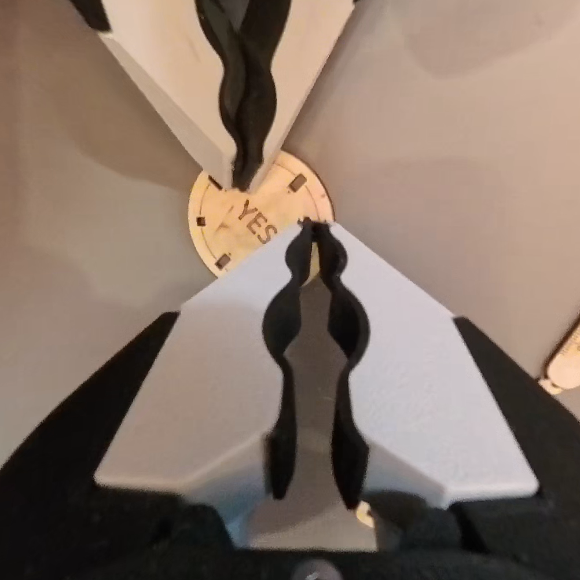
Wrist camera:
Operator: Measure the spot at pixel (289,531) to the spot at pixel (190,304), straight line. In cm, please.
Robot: 14.9 centimetres
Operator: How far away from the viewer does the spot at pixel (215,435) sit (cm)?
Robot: 7.3 centimetres
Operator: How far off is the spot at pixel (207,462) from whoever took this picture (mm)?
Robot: 69 millimetres
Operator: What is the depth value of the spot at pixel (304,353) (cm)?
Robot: 17.5 centimetres
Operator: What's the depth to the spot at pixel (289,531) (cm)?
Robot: 20.7 centimetres
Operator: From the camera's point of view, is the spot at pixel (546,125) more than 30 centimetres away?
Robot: No
